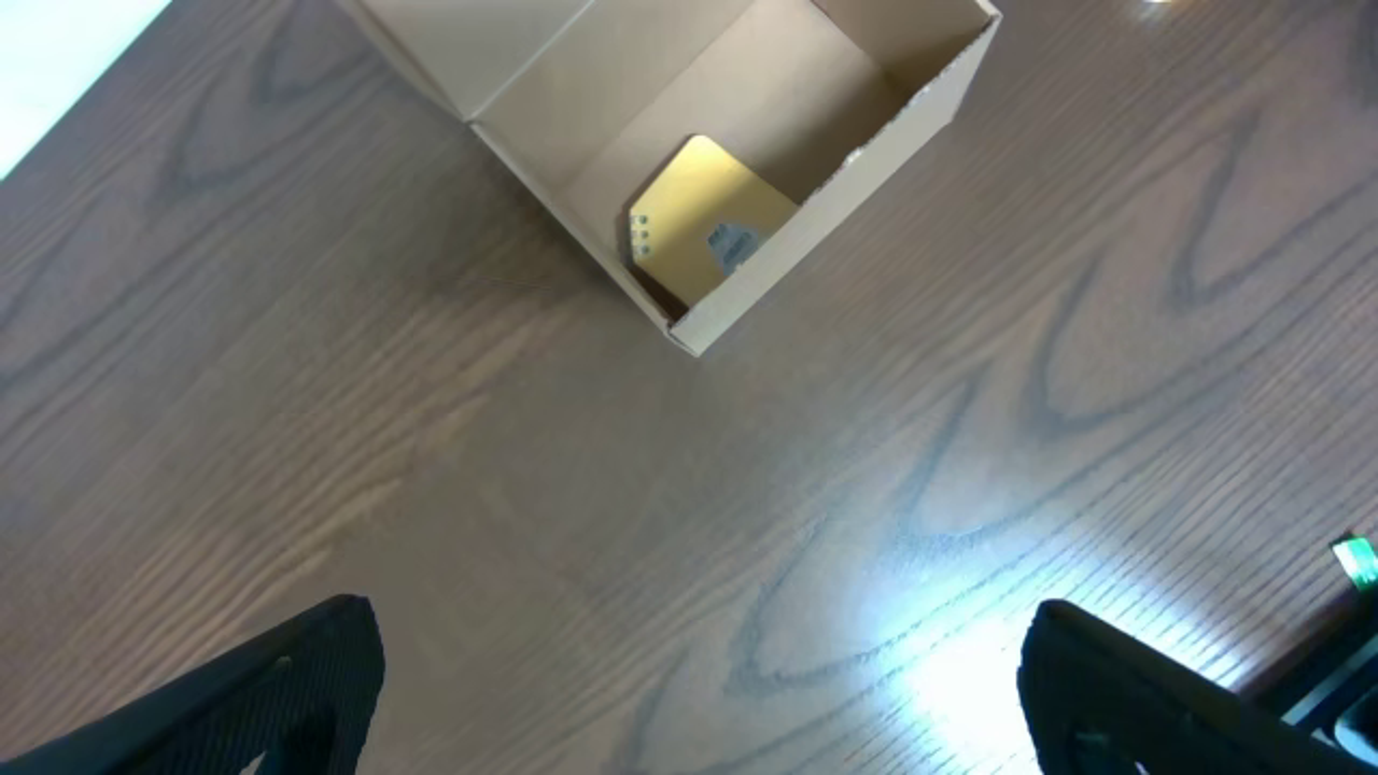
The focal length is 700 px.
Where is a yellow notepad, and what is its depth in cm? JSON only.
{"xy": [711, 212], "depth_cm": 38.3}
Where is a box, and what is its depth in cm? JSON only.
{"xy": [821, 85], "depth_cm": 39.4}
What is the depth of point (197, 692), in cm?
6.6
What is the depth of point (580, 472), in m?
0.400
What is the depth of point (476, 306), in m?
0.415
